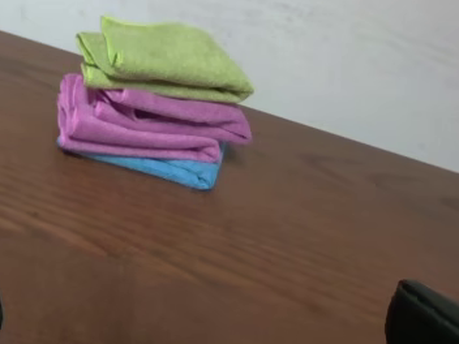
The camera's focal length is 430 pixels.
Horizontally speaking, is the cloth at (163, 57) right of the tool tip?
no
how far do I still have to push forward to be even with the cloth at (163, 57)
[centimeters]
31.5
